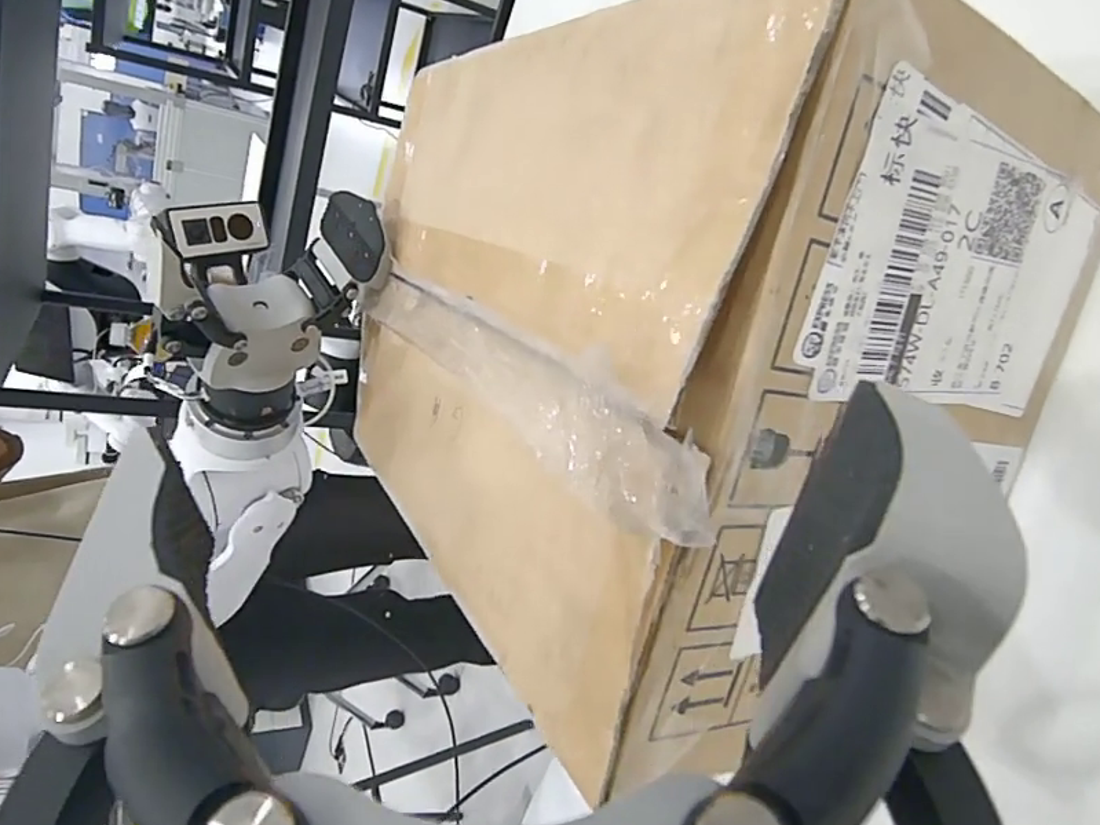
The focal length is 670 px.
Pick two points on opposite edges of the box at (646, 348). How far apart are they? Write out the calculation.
Actual size ~ 27.2 cm
Edges: (436, 565), (972, 13)
Size in the image = sqrt((972 - 436)**2 + (565 - 13)**2) = 769 px
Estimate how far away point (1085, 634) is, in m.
0.22
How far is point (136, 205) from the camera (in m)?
1.61
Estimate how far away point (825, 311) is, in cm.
16.6
